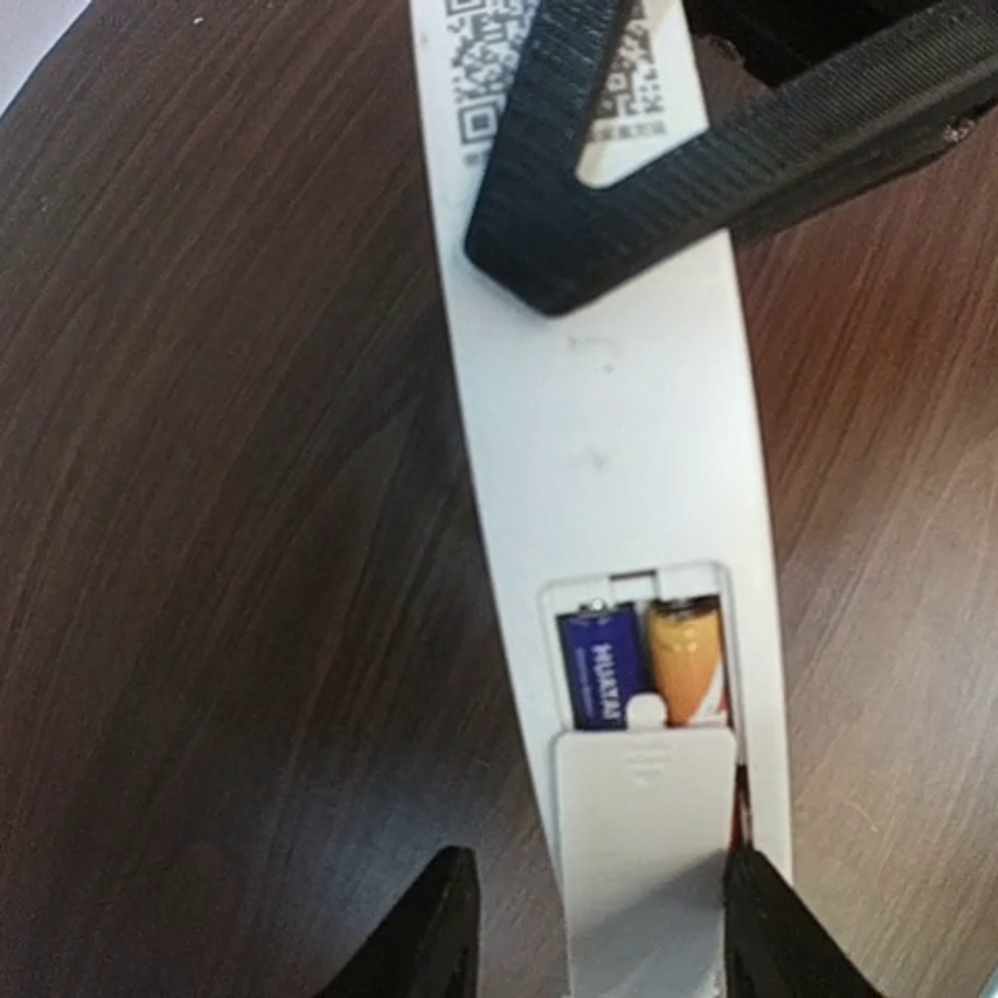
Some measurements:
If you kept only the pixel columns with index above width / 2, would the orange-red battery at pixel (685, 628) still be visible?
Answer:
yes
To blur out the orange-red battery at pixel (685, 628) for privacy, which half of the image can stay sharp, right or left?
Answer:
left
